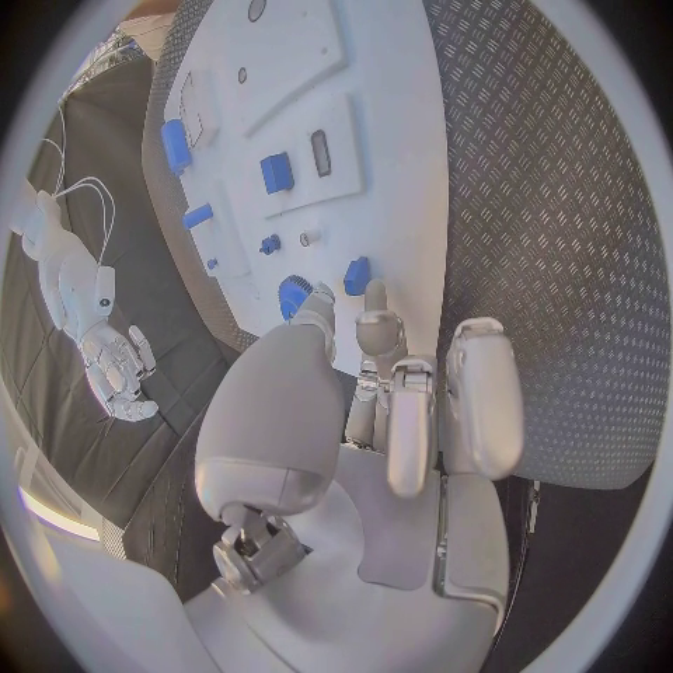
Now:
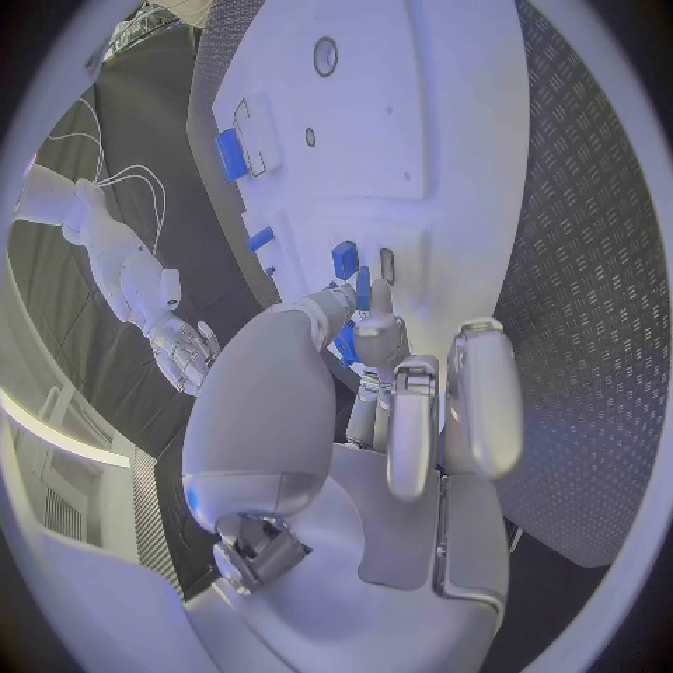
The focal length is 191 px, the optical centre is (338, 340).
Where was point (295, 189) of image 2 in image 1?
[230, 145]
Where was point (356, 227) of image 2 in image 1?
[286, 137]
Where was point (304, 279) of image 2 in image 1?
[245, 256]
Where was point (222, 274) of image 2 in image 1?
[177, 317]
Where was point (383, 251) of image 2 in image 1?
[313, 139]
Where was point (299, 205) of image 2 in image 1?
[234, 160]
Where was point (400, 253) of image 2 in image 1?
[330, 128]
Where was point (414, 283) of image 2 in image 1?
[351, 153]
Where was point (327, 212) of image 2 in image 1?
[259, 146]
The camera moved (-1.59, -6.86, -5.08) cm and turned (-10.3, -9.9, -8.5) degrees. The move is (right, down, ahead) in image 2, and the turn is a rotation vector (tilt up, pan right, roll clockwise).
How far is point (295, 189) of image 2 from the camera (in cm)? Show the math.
Match in image 1: (230, 145)
Lens distortion: too large to triangulate
Estimated depth ≈ 16.7 cm
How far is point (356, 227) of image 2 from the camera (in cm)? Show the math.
Match in image 1: (286, 137)
Lens distortion: too large to triangulate
Estimated depth ≈ 13.6 cm
